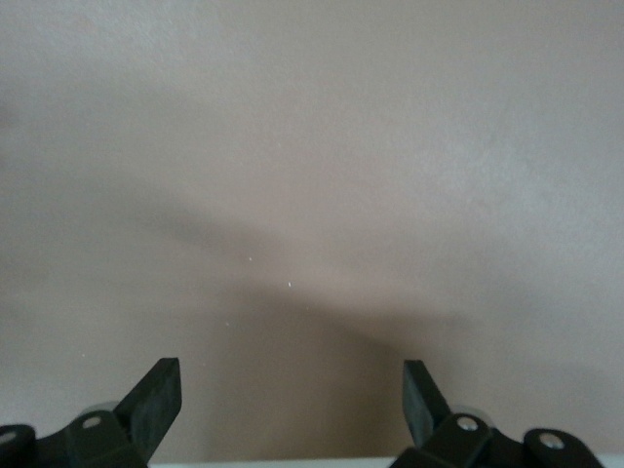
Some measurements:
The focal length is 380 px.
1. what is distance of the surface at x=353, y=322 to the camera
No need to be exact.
30 centimetres from the camera.
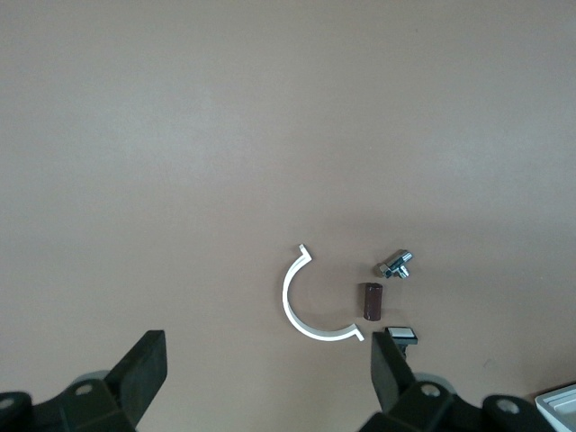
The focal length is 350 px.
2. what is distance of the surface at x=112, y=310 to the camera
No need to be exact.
63 centimetres from the camera.
